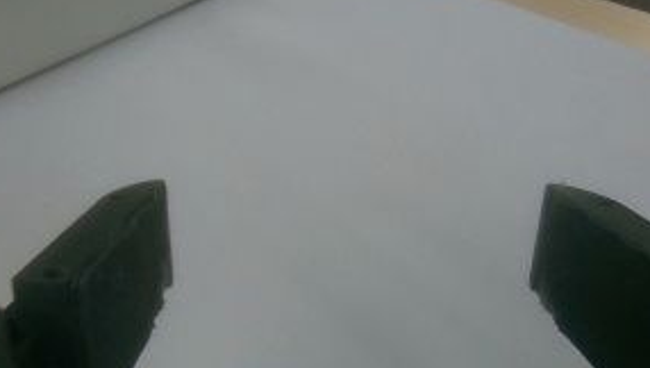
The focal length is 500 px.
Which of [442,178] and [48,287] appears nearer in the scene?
[48,287]

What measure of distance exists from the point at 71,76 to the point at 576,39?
0.37 metres

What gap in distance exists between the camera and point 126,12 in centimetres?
37.8

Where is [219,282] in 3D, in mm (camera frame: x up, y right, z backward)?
(-47, -50, -233)

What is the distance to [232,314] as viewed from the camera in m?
0.22

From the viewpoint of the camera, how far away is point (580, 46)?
0.35 m

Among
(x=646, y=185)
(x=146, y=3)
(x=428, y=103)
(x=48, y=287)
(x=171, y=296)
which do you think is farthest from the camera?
(x=146, y=3)

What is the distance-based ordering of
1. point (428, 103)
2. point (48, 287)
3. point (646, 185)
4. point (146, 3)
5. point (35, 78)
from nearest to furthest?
1. point (48, 287)
2. point (646, 185)
3. point (428, 103)
4. point (35, 78)
5. point (146, 3)

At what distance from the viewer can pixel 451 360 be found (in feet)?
0.67

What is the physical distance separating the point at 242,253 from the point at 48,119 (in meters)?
0.18

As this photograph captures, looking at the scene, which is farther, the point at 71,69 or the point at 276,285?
the point at 71,69

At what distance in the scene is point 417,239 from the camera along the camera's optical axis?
244 millimetres

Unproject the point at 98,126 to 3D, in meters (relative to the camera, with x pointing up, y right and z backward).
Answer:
(0.038, -0.148, -0.316)

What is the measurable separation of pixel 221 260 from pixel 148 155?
9.4cm

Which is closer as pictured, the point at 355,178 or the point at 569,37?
the point at 355,178

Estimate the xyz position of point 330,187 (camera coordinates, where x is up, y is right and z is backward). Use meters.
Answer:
(-0.002, 0.003, -0.271)

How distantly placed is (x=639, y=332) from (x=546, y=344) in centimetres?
14.8

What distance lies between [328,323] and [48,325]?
6.44 inches

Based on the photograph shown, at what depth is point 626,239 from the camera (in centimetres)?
7.6

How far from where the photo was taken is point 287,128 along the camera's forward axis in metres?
0.31

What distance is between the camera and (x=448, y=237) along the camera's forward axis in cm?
24.4

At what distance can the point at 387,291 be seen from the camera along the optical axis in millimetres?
226
